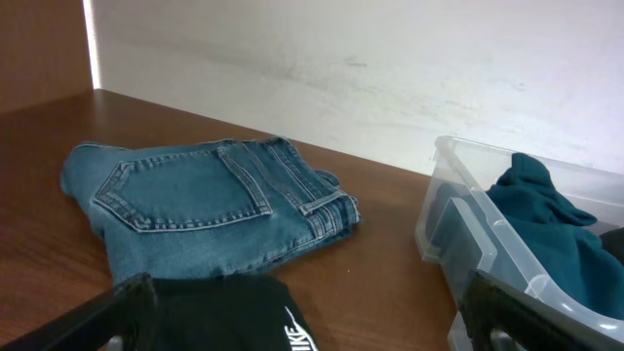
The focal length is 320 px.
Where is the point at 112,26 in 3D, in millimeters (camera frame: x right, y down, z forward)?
(-394, -294, 615)

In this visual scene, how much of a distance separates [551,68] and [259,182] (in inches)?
19.70

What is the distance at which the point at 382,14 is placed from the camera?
51.8 cm

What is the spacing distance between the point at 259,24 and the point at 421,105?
32.4 cm

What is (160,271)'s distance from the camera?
0.824 feet

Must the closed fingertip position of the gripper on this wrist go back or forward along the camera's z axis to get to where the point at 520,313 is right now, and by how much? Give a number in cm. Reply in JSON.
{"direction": "back", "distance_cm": 2.5}

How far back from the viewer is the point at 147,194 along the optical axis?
0.300 m

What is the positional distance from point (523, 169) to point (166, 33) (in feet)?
2.092

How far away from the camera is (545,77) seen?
51.2 centimetres

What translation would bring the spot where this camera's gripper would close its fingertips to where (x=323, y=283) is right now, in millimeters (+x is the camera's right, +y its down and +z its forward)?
(11, 78, 234)

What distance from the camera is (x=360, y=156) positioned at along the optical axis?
63.7 centimetres

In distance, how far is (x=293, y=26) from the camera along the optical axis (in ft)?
1.815

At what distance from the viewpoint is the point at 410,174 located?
613 millimetres

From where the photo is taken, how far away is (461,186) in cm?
31.7

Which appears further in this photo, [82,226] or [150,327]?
[82,226]

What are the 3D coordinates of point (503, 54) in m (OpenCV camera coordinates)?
(0.309, -0.198, 0.509)

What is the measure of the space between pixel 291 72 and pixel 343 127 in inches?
5.62

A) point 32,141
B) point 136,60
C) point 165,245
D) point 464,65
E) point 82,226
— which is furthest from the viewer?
point 136,60

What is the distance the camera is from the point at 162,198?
11.93 inches

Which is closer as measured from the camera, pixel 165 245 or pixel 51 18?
pixel 165 245

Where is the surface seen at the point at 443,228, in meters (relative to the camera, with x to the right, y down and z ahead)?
(0.145, 0.059, 0.354)

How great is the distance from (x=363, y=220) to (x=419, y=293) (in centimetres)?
12.9

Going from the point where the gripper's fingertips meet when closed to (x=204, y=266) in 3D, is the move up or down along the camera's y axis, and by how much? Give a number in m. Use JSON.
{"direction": "down", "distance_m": 0.043}

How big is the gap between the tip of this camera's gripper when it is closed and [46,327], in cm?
6.2

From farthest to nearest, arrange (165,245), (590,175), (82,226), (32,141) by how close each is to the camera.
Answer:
(32,141), (590,175), (82,226), (165,245)

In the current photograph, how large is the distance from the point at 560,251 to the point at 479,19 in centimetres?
38.6

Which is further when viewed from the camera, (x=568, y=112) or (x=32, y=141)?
(x=568, y=112)
